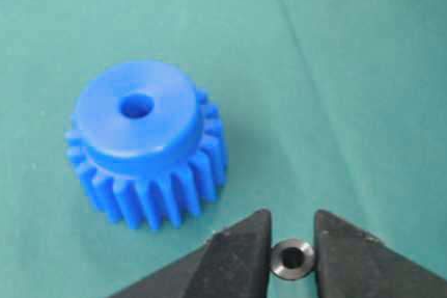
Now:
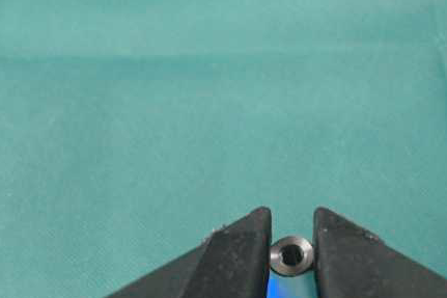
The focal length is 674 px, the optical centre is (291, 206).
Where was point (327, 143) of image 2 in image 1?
[170, 5]
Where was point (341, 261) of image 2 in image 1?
on the gripper
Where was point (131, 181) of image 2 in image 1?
[12, 53]
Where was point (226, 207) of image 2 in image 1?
[91, 59]
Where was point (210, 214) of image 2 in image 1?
[78, 66]
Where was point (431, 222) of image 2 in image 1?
[256, 46]
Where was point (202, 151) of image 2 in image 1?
[69, 24]
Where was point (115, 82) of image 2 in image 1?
out of view
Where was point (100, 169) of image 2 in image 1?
out of view
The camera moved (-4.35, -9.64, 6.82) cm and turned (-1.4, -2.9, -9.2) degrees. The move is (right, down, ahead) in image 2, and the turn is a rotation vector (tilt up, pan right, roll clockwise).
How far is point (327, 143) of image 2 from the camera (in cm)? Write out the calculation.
In image 1: (170, 5)
Lens distortion: small
With the camera's turn undone = (170, 5) rotated by (1.4, 2.9, 9.2) degrees = (239, -26)
Disparity in y = -26 - 143 = -169 px
Pixels from centre = -26 - 206 = -232 px
Depth = (focal length · move down - pixels from centre · move ahead) / disparity = (674 · (-9.64) - (-232) · 6.82) / (-169) = (-6497.36 - (-1582.24)) / (-169) = -4915.12 / (-169) = 29.1 cm
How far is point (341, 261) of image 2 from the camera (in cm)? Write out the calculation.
In image 1: it moves with the camera, so can't triangulate
Depth by eye ≈ 11.8 cm
